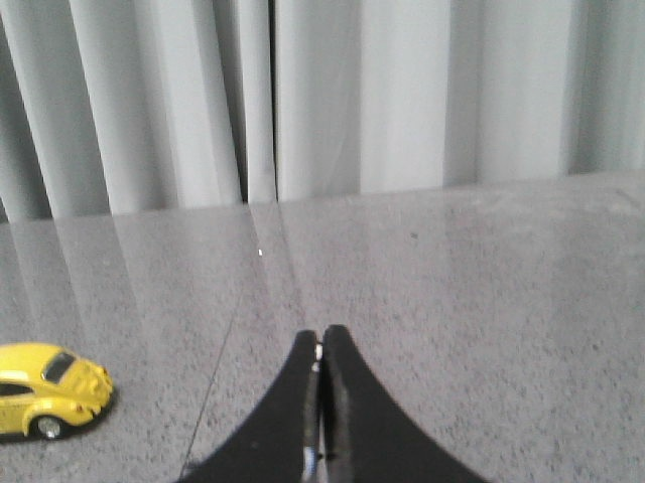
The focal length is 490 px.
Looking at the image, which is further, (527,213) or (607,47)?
(607,47)

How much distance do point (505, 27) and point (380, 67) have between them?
0.547 ft

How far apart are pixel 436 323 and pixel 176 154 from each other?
48.3cm

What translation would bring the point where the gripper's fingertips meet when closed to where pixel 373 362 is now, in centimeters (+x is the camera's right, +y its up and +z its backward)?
(3.1, -5.1, -19.4)

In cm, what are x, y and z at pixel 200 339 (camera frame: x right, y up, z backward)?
(-8.5, -7.8, -35.5)

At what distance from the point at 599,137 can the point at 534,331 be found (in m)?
0.490

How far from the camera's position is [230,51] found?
25.96 inches

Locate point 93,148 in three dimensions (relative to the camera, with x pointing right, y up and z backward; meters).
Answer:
(-0.327, 0.118, -0.723)

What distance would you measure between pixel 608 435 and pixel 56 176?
2.339 feet

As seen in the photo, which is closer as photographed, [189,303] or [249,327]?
[249,327]

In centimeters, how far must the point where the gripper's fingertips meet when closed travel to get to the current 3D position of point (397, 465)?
5.4

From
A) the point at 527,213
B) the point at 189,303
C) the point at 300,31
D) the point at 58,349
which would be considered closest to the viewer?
the point at 58,349

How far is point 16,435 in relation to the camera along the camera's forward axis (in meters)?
0.269

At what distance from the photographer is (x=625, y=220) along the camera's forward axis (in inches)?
20.24

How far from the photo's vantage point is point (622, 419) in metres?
0.247

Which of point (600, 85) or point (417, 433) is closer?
point (417, 433)

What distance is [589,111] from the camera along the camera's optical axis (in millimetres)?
691

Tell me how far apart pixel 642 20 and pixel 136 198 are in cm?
71.6

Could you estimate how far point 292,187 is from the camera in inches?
27.56

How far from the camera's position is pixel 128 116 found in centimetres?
68.0

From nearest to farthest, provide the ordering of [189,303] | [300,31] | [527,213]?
[189,303]
[527,213]
[300,31]

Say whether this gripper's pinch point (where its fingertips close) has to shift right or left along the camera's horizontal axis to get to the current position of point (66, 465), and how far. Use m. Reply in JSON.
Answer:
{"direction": "left", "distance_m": 0.130}

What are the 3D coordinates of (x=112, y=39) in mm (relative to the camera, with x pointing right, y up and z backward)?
(-268, 246, -647)

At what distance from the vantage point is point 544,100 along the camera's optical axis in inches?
26.41

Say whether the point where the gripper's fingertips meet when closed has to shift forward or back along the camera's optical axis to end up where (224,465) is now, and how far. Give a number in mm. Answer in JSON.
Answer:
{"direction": "back", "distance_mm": 52}

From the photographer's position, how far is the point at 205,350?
13.44 inches

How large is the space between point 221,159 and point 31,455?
1.580 ft
